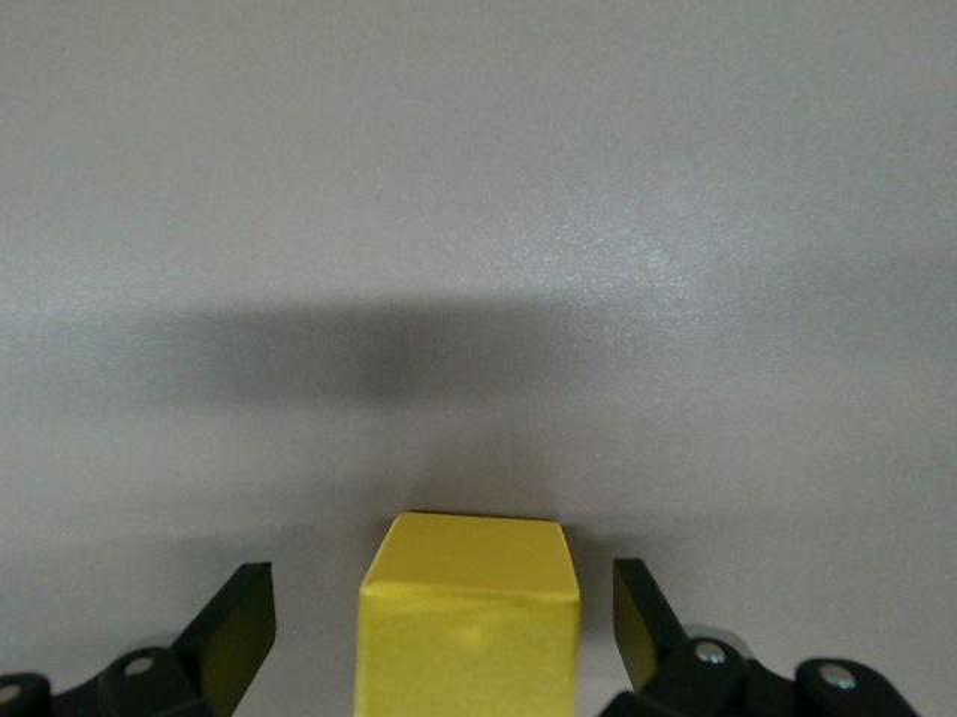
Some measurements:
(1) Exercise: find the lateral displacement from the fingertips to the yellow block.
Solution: Maybe 0.008 m to the right.
